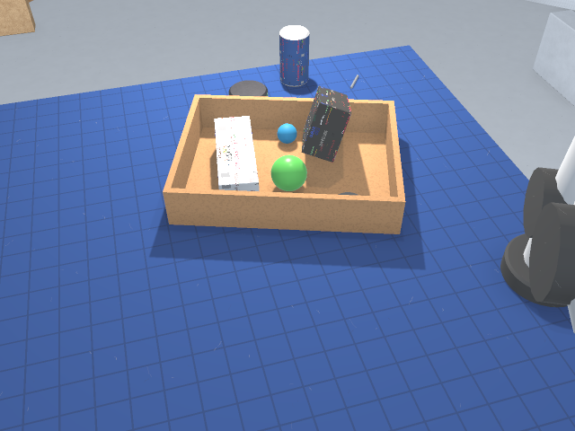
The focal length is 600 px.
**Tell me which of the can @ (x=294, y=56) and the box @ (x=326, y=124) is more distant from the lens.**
can

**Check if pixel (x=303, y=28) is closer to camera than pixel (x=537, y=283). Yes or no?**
No.

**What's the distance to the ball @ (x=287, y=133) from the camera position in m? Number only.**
1.183

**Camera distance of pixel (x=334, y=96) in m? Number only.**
1.129

